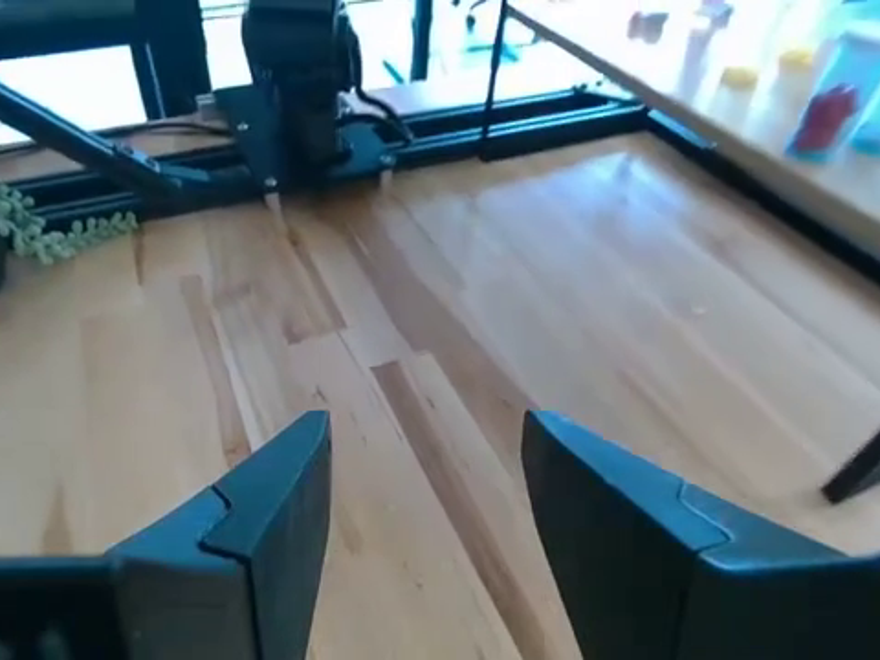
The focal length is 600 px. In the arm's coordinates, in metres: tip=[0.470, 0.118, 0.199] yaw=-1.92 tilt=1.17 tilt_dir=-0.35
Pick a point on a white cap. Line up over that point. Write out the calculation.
White cap: at (868, 33)
Going straight down, the gripper lands: below the picture
Error right in the picture ≈ 0.217 m
Error up in the picture ≈ 0.226 m
Picture right, in the arm's axes = (cos(yaw), sin(yaw)) = (cos(-1.92), sin(-1.92)) = (-0.342, -0.940)
Picture up, in the arm's axes = (-sin(yaw), cos(yaw)) = (0.940, -0.342)
Move = error right × picture right + error up × picture up = 0.217 × (-0.342, -0.940) + 0.226 × (0.940, -0.342) = (0.138, -0.281) m
New position = tip + move = (0.470, 0.118) + (0.138, -0.281) = (0.608, -0.163) m
Distance to move = √(0.138² + (-0.281)²) = 0.313 m
Already lined up (within 0.02 m)? 0.313 ≥ 0.02, so no
